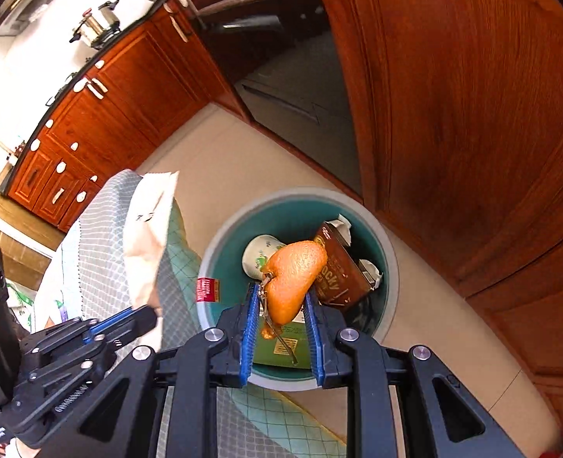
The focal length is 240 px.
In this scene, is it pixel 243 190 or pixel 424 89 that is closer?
pixel 424 89

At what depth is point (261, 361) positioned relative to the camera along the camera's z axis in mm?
228

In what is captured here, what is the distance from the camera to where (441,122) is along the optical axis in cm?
21.8

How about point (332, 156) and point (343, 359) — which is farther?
point (332, 156)

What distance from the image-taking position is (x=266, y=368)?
23.3cm

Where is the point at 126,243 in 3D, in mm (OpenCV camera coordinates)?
(-112, 10, 146)

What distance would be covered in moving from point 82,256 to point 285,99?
57.1cm

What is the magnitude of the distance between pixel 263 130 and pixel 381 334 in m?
0.876

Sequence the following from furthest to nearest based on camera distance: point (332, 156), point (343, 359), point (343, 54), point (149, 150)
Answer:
1. point (149, 150)
2. point (332, 156)
3. point (343, 54)
4. point (343, 359)

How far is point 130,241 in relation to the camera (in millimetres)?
146

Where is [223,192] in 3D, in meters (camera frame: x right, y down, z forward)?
(-0.239, -0.150, 0.958)

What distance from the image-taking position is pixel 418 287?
546mm

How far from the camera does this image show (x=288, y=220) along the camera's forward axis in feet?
1.080

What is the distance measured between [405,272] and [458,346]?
26.2 cm

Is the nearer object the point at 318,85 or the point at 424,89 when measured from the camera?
the point at 424,89

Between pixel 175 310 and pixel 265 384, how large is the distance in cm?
17.1

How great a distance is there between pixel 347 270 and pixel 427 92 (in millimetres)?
232

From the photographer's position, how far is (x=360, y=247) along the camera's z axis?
0.930 feet

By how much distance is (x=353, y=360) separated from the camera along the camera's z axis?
0.066 m

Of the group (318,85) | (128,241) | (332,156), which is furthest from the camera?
(332,156)

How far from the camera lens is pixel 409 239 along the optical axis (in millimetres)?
521

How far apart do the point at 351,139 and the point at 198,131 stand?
109.7 cm

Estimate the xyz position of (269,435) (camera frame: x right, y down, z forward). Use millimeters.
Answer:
(-15, 260, 217)
